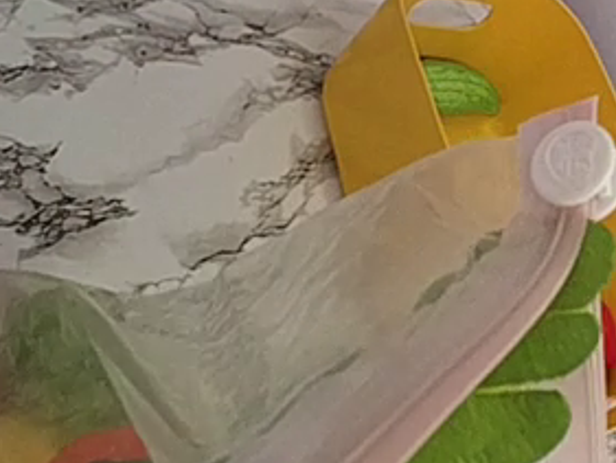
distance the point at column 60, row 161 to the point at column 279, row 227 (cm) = 14.3
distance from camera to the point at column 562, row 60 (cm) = 55.0
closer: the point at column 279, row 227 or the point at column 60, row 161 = point at column 60, row 161
